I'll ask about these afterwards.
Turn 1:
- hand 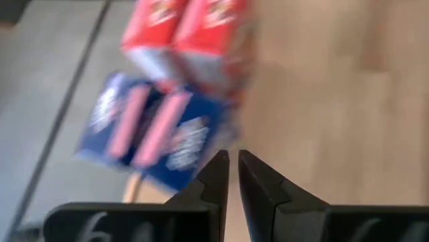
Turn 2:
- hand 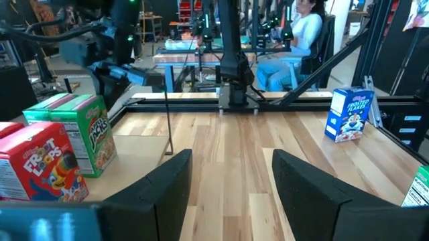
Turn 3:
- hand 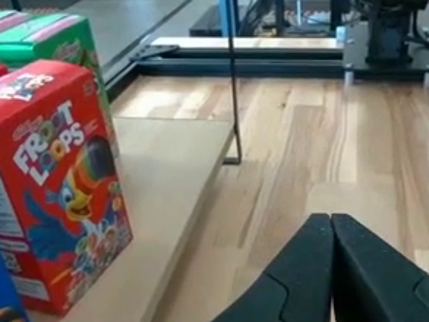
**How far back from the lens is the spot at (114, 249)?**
Roughly 31.5cm

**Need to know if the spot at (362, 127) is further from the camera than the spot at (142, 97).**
No

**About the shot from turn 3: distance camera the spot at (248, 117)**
Roughly 57.4cm

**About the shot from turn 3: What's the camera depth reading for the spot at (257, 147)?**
Roughly 51.2cm

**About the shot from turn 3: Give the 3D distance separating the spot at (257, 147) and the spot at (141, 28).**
Roughly 346.6cm

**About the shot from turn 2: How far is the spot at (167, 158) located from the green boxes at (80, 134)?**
Roughly 19.8cm

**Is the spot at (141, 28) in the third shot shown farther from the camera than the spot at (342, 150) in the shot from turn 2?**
Yes

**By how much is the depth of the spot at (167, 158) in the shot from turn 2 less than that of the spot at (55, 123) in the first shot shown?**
107.2cm

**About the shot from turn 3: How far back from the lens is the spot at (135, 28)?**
Roughly 378.9cm

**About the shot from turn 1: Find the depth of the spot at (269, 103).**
Roughly 26.3cm

